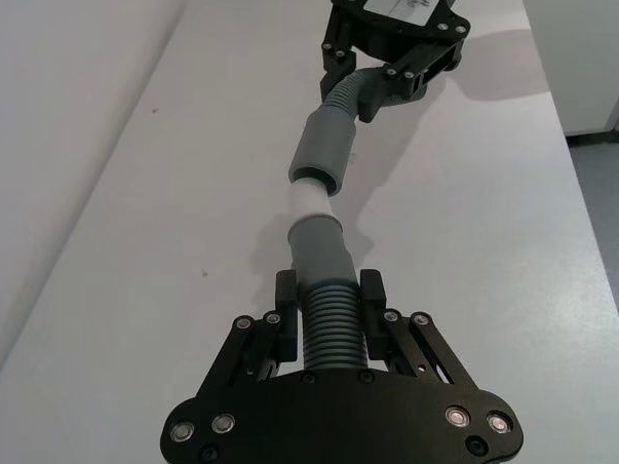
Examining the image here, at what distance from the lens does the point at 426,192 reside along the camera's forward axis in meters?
0.377

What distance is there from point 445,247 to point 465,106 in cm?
19.5

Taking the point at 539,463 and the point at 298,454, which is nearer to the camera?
the point at 298,454

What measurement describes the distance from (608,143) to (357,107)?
1410 millimetres

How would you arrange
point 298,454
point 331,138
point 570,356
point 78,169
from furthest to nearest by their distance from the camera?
point 78,169 > point 570,356 > point 331,138 > point 298,454

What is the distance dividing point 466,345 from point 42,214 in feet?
1.304

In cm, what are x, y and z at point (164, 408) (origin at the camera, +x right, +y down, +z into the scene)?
(-10.0, 12.2, 27.8)

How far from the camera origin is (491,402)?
103mm

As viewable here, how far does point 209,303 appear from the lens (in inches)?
12.86

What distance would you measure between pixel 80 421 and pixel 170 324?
3.41 inches

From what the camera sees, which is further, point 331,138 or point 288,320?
point 331,138

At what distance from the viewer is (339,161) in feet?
0.661

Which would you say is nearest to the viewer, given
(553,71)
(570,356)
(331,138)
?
(331,138)

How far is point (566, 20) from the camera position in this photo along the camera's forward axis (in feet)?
3.160

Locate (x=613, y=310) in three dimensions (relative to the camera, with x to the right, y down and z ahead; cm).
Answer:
(22.1, 5.7, 28.7)

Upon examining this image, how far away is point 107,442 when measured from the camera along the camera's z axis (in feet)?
0.877

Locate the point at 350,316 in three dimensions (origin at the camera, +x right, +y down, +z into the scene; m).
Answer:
(0.015, 0.031, 0.147)

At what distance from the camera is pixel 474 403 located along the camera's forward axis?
102 millimetres

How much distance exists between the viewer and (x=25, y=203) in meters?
0.371

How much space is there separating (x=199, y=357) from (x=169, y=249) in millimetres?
114

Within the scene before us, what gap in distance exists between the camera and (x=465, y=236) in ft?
1.118

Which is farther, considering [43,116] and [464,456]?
[43,116]

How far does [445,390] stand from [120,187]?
41.2 centimetres
